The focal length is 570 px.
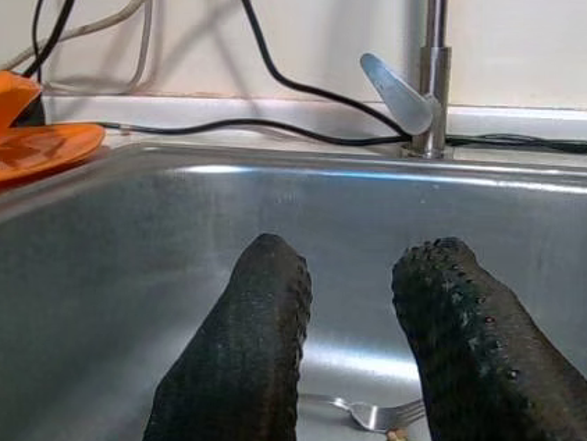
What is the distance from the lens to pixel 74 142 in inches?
18.45

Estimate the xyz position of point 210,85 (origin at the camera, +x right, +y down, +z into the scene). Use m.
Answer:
(-0.085, -0.140, 0.579)

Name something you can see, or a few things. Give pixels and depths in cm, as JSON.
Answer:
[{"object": "fork", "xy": [374, 415], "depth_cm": 42.4}]

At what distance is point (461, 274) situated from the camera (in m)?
0.08

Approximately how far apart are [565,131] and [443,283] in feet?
1.50

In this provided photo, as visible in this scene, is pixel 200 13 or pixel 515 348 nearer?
pixel 515 348

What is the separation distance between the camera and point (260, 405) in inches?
2.42

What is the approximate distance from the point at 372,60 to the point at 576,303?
240mm

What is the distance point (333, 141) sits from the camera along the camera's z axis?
0.52 metres

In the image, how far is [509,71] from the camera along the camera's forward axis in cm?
48.8

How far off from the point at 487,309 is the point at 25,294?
0.35 meters

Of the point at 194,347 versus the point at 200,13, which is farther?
the point at 200,13

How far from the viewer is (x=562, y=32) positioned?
465 millimetres

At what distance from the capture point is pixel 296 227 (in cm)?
45.8

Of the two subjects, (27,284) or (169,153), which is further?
(169,153)

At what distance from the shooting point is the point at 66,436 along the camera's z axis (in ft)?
1.24

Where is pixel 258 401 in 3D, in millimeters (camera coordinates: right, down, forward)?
(-4, 20, 62)

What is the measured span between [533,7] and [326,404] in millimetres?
376
